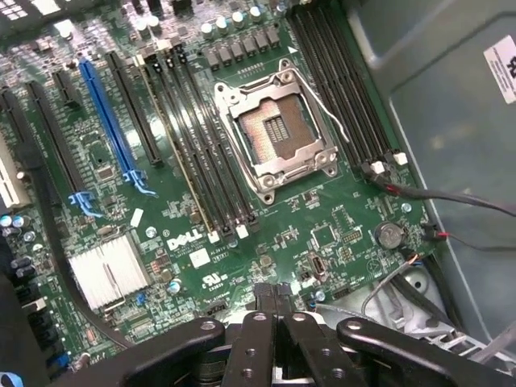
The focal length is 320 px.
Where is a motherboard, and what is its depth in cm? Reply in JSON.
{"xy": [189, 144], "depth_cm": 24.5}
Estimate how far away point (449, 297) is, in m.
0.275
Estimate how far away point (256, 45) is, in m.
0.252
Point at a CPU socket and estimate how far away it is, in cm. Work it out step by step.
Location: (275, 125)
Edge pixels: (256, 81), (296, 178)
Apparent span = √((296 − 256)² + (178 − 81)²) = 105 px
True span ≈ 8.3 cm
Depth = focal length × true span ÷ apparent span = 320 × 8.3 ÷ 105 = 25.3 cm
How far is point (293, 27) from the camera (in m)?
0.255
